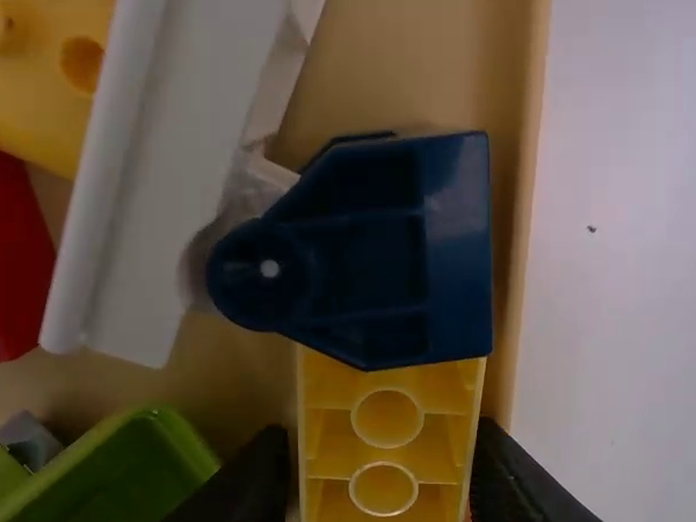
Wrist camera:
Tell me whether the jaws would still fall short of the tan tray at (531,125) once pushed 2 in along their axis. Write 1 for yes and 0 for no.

0

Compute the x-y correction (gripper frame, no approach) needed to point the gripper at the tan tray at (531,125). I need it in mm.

Move 29 mm right and 62 mm up.

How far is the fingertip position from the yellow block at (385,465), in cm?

Something like 1.1 cm.

